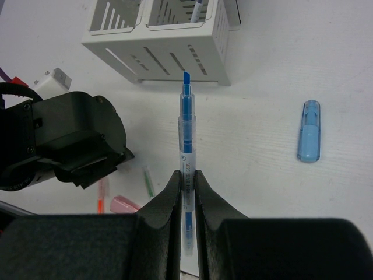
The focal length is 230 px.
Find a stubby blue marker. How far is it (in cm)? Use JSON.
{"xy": [309, 131], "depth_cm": 30.6}
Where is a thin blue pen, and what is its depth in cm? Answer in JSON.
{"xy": [186, 134], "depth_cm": 12.5}
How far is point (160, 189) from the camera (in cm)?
37.2
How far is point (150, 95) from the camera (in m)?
0.41
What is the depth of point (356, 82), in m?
0.31
